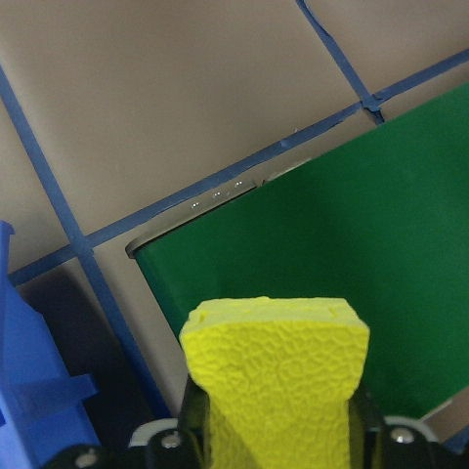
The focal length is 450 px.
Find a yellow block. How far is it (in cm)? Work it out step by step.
Pixel: (277, 363)
Edges: (197, 383), (358, 383)
Apparent span = 358 − 197 = 161 px
True span ≈ 5.0 cm
Distance from the camera = focal length × true span ÷ apparent span = 450 × 5.0 ÷ 161 = 14.0 cm
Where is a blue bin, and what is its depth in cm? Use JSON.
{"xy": [22, 396], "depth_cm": 17.7}
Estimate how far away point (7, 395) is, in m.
0.161
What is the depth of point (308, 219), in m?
0.255
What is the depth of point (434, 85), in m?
0.365
